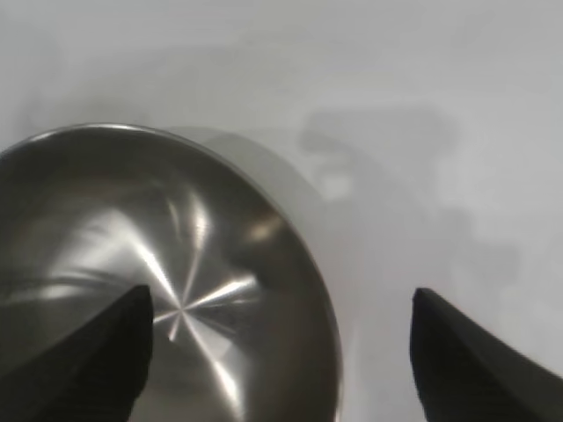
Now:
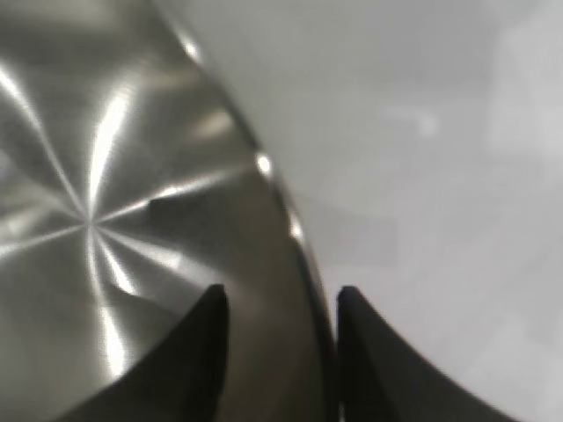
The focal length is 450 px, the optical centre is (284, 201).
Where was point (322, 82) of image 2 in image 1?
[332, 212]
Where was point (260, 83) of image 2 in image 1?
[292, 212]
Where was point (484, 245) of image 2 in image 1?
hidden
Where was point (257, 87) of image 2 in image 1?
[289, 214]
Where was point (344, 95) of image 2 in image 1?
[346, 221]
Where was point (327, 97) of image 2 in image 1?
[335, 222]
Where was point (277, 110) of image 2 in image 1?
[302, 229]
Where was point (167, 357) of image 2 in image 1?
on the gripper
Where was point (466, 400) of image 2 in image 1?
on the gripper
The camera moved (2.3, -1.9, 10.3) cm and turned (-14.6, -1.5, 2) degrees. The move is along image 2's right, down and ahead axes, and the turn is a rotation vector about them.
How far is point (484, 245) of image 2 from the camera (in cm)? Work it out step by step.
In image 1: hidden, so can't triangulate
Depth by eye: about 20.2 cm
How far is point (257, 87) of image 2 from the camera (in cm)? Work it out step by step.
In image 1: (289, 214)
Lens distortion: small
With the camera's turn undone = (289, 214) rotated by (14.6, 1.5, -2) degrees = (300, 97)
Parallax in x = 300 - 257 = 43 px
Pixels from centre = 300 - 284 = 16 px
Depth = (focal length * move right - pixels from centre * move ahead) / parallax = (450 * 2.3 - 16 * 10.3) / 43 = (1035 - 164.8) / 43 = 870.2 / 43 = 20.2 cm
